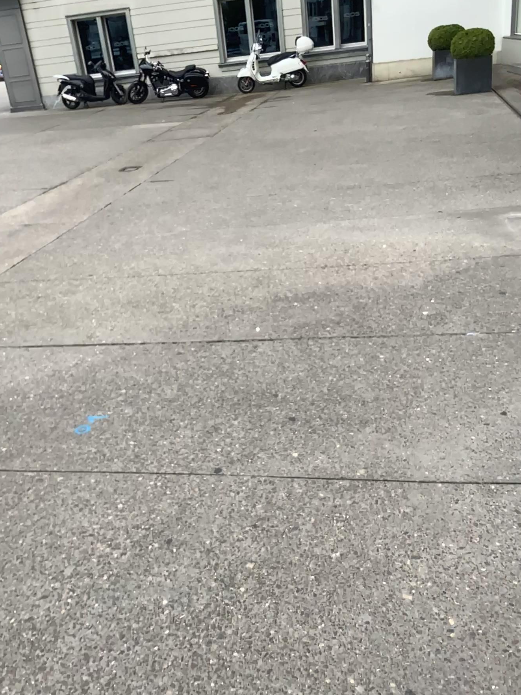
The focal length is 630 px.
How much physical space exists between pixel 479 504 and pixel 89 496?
140 cm

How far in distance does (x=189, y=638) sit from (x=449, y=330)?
2064 millimetres

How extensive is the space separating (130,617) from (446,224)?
395 cm

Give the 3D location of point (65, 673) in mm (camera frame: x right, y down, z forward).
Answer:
(-532, 889, 1743)

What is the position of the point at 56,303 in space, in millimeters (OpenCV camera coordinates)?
(-1404, -299, 4346)

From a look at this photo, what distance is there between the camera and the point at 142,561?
208 cm

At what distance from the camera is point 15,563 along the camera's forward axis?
2145 mm

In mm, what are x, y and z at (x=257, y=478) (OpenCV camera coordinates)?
(-11, 490, 2384)

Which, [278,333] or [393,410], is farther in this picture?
[278,333]

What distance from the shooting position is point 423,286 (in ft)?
12.6

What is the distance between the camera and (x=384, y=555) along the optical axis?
1971 mm

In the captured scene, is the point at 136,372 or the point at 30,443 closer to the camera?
the point at 30,443

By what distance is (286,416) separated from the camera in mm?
2729

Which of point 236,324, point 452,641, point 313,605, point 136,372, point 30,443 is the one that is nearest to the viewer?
point 452,641

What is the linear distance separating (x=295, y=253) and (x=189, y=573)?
3.08 m

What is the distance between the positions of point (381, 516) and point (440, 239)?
299 centimetres

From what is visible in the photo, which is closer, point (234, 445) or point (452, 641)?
point (452, 641)

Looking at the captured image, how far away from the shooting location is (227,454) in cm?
254

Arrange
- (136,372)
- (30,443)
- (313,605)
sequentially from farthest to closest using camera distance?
(136,372)
(30,443)
(313,605)

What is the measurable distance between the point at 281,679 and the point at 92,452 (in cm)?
135

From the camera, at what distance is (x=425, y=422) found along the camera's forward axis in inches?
101

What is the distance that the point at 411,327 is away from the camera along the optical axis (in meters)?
3.34

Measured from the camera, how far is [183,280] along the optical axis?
4450mm
